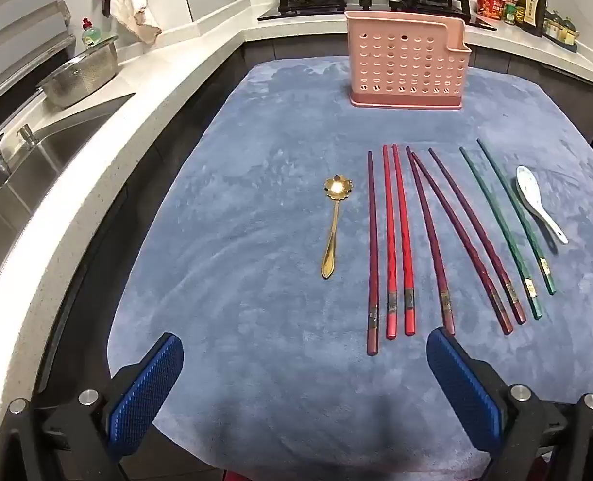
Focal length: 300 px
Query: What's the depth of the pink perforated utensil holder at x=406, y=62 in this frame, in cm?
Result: 34.7 centimetres
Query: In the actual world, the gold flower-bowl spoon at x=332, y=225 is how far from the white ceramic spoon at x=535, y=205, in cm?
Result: 24.1 centimetres
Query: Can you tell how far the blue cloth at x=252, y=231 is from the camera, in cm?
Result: 30.2 centimetres
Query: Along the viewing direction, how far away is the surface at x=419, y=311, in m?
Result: 0.228 metres
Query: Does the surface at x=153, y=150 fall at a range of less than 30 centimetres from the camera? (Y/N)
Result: N
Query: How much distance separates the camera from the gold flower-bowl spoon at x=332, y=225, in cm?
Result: 29.1 centimetres
